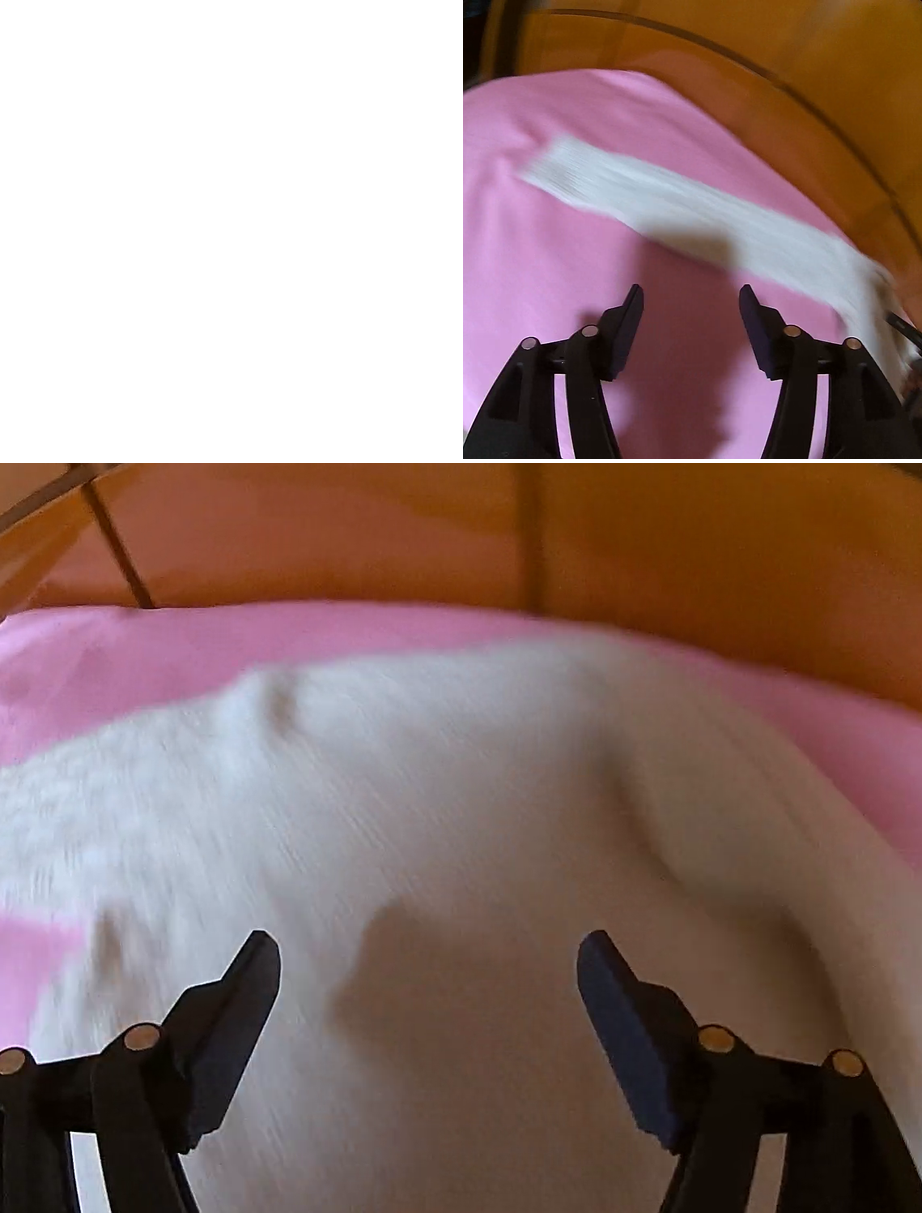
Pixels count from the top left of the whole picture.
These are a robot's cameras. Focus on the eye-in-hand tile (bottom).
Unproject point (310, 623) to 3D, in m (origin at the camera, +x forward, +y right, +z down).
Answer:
(0.285, -0.094, -0.136)

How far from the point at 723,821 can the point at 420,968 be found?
0.416ft

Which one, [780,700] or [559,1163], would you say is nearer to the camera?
[559,1163]

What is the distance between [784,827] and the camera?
170mm

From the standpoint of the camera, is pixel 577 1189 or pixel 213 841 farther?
pixel 213 841

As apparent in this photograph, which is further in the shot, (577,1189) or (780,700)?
(780,700)

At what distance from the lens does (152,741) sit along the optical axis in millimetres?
239

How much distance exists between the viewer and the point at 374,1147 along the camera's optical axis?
137 millimetres

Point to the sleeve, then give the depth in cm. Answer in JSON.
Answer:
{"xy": [22, 815], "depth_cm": 22.1}

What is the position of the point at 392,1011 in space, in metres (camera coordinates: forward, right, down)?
(0.161, -0.023, 0.059)

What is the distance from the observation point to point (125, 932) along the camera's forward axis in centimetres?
18.0

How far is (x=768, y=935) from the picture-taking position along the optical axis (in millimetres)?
159

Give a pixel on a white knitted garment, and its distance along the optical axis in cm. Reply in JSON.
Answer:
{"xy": [426, 839], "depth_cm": 19.2}

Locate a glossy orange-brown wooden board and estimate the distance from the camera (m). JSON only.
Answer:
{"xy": [508, 498], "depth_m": 0.215}

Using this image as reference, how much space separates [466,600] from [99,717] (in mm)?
255

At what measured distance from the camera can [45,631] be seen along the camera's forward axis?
34.5cm

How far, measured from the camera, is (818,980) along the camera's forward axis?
0.147 meters

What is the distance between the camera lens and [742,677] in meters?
0.234

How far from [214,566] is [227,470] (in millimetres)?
90

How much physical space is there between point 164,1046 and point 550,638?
253 millimetres

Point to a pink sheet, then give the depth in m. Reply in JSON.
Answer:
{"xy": [119, 653], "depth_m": 0.300}
